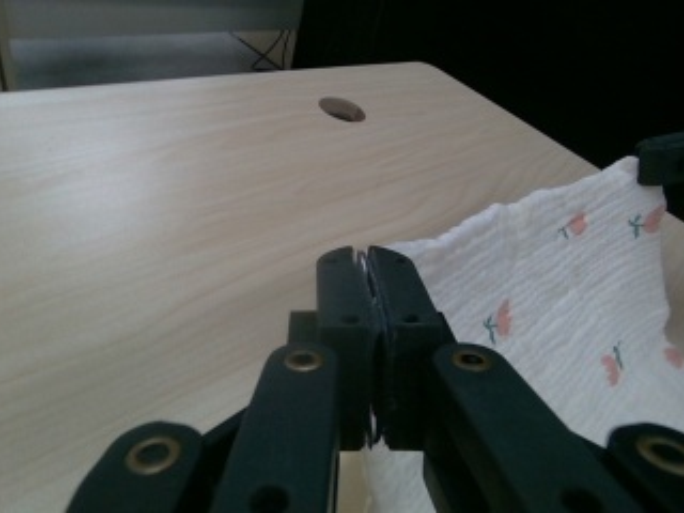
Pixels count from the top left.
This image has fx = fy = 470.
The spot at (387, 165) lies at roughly 16.3 inches from the camera.
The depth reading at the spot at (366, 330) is 3.0 inches.
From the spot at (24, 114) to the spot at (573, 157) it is 22.0 inches.
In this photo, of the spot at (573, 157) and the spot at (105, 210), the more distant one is the spot at (573, 157).
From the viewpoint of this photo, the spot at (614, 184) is 11.0 inches away.
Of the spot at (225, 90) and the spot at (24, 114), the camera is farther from the spot at (225, 90).
